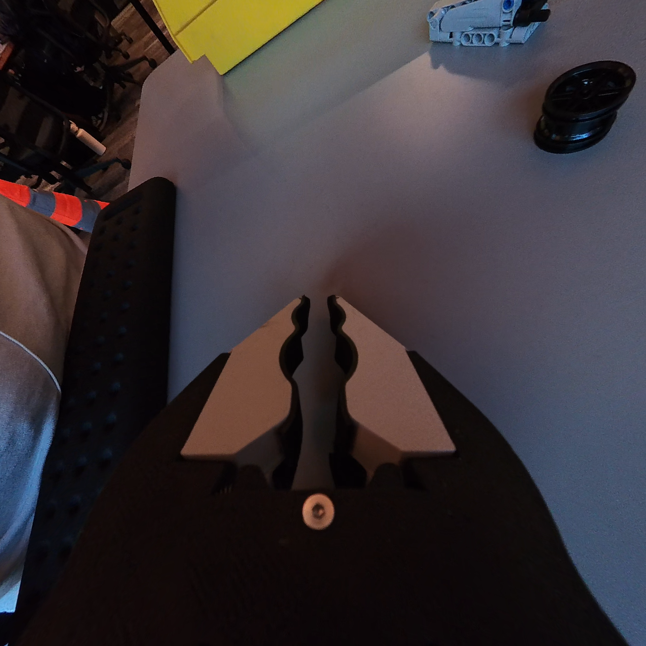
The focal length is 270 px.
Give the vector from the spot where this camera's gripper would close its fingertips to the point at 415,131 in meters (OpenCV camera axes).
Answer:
(0.062, -0.113, 0.025)

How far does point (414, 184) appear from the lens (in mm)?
166

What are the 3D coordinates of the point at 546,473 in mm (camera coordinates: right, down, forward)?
(84, 56, 101)

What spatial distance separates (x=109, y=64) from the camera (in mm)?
3147

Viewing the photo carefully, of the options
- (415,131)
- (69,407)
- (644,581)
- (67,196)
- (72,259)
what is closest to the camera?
(644,581)

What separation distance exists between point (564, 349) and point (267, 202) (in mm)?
208

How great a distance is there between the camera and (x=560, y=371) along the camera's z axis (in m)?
0.109

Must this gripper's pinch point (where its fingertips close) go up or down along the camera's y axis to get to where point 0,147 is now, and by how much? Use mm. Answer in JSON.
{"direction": "up", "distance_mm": 1107}

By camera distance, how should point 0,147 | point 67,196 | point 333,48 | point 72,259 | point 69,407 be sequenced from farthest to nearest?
point 0,147
point 67,196
point 72,259
point 333,48
point 69,407

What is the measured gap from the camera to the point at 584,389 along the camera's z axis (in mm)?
105

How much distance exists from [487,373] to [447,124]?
0.509ft

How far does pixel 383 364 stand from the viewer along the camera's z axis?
90 mm

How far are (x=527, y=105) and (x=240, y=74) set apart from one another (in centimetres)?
30.1

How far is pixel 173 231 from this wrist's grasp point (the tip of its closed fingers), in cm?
19.0

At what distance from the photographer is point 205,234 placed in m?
0.237

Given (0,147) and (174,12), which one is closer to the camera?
(174,12)

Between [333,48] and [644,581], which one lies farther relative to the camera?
[333,48]

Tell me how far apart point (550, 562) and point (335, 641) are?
3.9 cm

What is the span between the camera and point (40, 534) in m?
0.169

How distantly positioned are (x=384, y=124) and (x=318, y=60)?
5.00 inches

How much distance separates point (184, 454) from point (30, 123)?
2694 millimetres

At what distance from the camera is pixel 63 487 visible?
0.572 feet

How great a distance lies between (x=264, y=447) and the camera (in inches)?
2.65

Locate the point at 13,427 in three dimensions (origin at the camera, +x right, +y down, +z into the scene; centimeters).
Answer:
(-20.7, 7.0, 18.1)

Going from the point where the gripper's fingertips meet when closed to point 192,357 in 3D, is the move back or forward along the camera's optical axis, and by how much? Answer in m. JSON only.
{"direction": "forward", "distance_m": 0.043}

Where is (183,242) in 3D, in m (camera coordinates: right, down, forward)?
(-0.127, -0.073, 0.247)
